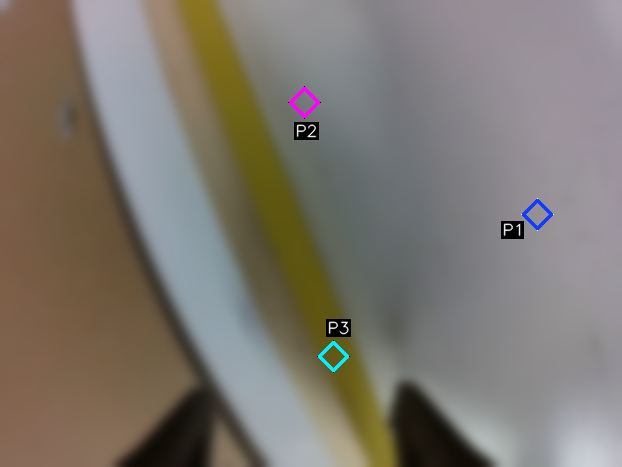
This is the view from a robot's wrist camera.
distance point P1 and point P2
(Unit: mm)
~73 mm
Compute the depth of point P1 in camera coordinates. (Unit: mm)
The camera is 73 mm from point P1.
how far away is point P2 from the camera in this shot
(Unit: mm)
Approximately 93 mm.
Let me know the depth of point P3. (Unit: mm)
109 mm, roughly.
